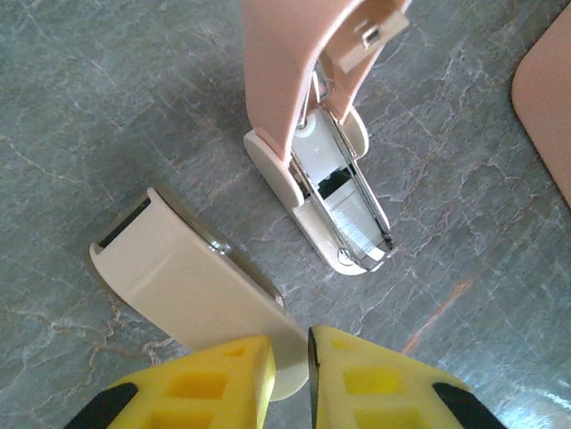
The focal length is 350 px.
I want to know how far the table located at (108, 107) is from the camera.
97 mm

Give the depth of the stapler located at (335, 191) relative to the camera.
105 mm

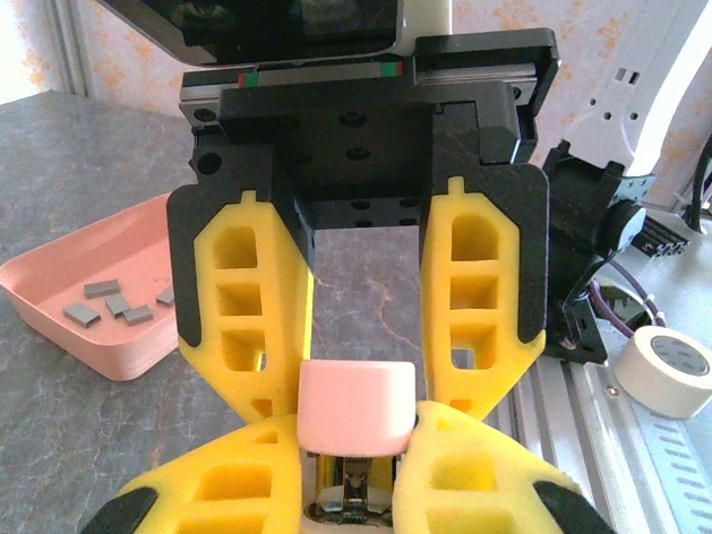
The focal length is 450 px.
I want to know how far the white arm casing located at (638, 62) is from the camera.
320 mm

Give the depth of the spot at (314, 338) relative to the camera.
361 mm

